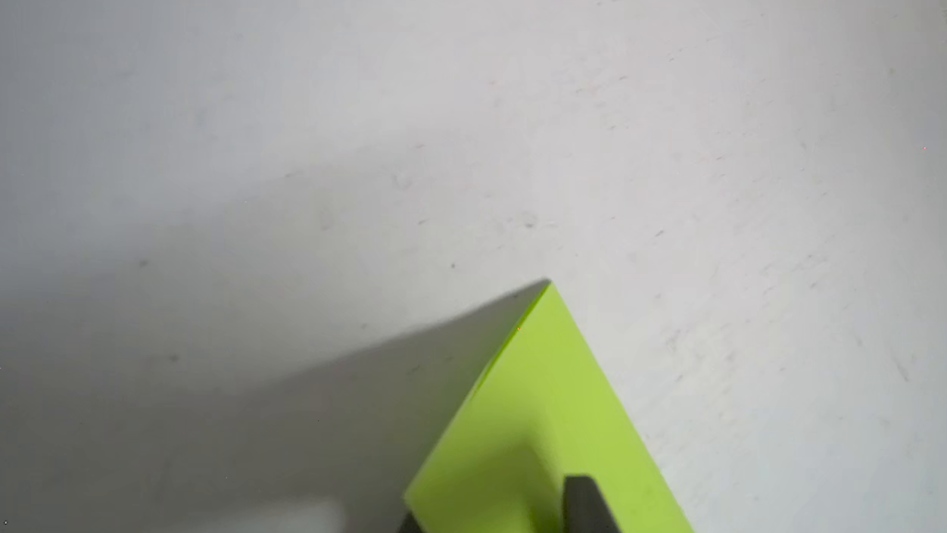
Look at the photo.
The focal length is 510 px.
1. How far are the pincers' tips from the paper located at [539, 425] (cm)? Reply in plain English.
1.3 centimeters away.
